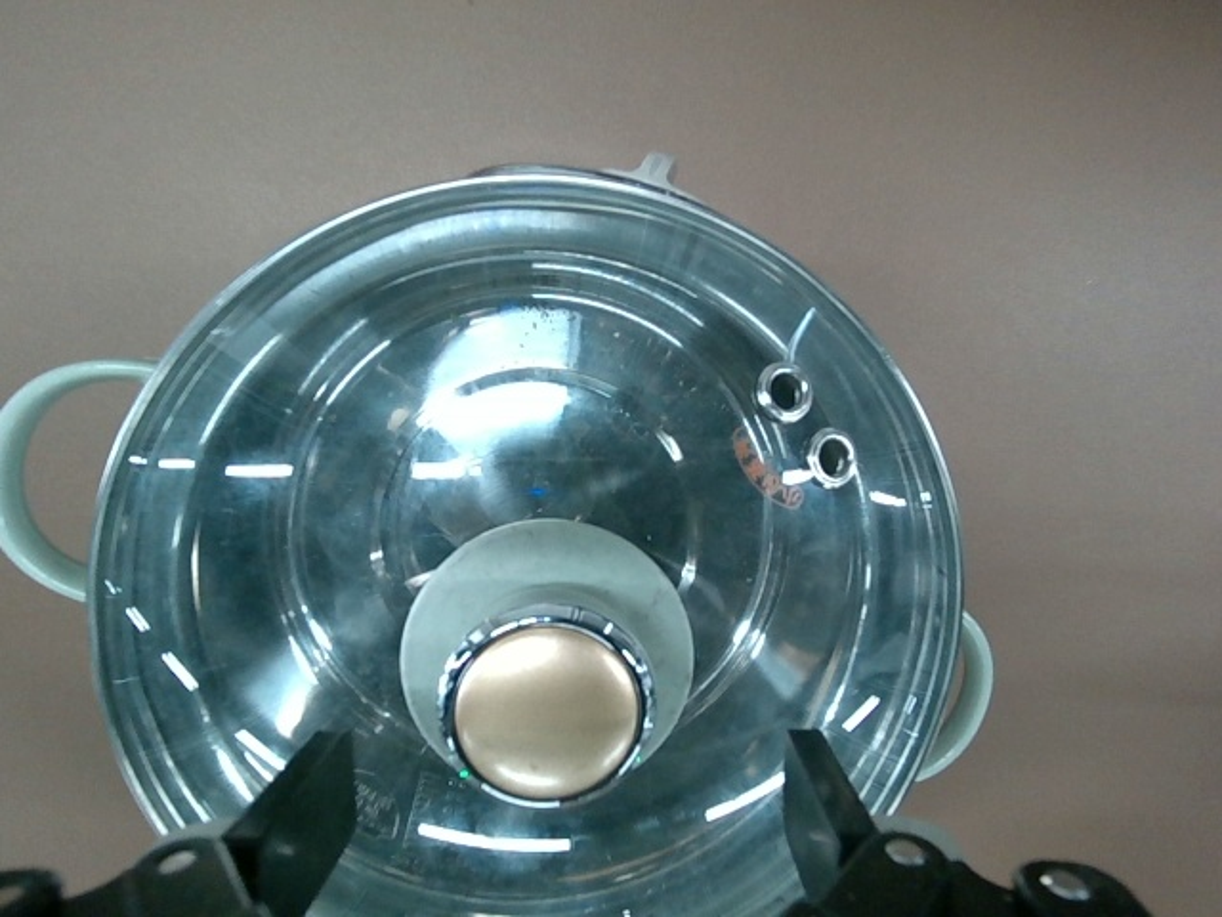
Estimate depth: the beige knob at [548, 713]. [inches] 6.0 in
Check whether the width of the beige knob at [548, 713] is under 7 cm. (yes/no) yes
